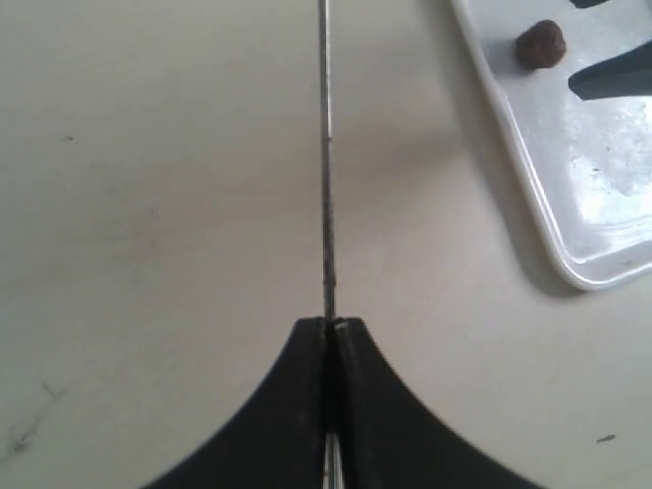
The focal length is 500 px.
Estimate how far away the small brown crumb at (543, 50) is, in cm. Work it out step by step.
Actual span ≈ 2.7 cm
Edge pixels: (528, 29), (554, 65)
Apparent span = √((554 − 528)² + (65 − 29)²) = 44 px
Distance = focal length × actual span / apparent span = 500 × 2.7 / 44 = 30.7 cm
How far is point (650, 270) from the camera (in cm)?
30.6
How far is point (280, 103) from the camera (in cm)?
26.3
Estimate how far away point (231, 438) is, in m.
0.070
